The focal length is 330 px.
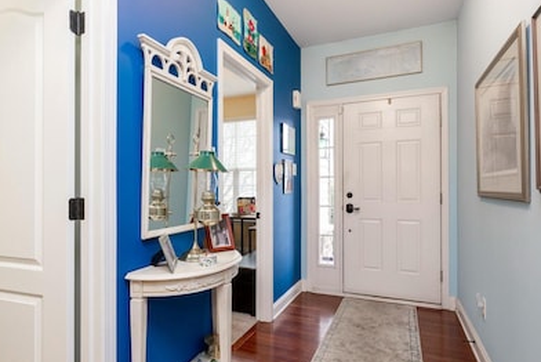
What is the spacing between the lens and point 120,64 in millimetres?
1388

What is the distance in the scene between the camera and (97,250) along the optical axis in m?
1.25

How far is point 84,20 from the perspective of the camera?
4.26ft

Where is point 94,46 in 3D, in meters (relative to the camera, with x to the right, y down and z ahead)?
(-0.71, -0.53, 1.28)

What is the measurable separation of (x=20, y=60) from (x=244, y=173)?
4071 millimetres

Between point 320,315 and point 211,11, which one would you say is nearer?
point 211,11

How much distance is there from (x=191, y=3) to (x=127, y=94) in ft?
2.63

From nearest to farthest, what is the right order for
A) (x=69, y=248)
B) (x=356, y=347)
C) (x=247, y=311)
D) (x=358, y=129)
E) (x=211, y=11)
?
(x=69, y=248) → (x=211, y=11) → (x=356, y=347) → (x=247, y=311) → (x=358, y=129)

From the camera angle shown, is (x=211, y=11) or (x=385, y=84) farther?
(x=385, y=84)

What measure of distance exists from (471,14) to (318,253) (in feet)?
8.42

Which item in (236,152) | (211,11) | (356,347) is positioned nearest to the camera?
(211,11)

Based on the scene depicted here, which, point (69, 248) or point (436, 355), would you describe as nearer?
point (69, 248)

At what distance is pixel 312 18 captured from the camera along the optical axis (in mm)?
3280

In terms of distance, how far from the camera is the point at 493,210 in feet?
7.10

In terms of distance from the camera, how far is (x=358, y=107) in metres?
3.71

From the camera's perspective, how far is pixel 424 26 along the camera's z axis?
354 cm

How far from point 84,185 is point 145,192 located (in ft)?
0.92

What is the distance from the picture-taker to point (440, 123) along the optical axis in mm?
3467

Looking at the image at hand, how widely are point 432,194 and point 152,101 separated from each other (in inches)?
116

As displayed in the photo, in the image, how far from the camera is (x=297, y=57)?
3849mm

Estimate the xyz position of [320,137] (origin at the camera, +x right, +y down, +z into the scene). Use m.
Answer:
(0.54, -0.49, 3.85)

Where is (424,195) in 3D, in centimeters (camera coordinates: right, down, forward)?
(152, 15, 350)

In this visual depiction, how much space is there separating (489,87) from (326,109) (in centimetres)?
182
